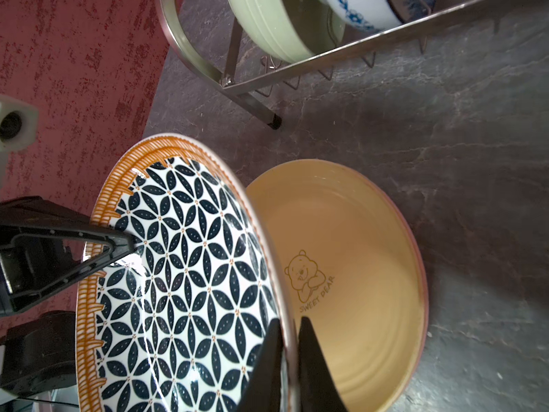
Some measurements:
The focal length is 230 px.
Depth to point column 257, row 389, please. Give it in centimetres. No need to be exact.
6 centimetres.

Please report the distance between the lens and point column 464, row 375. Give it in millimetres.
148 millimetres.

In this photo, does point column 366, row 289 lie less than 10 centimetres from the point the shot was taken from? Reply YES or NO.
NO.

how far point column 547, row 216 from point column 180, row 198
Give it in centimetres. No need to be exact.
23 centimetres.

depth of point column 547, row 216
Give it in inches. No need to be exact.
5 inches.

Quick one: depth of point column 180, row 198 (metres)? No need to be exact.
0.17 metres.

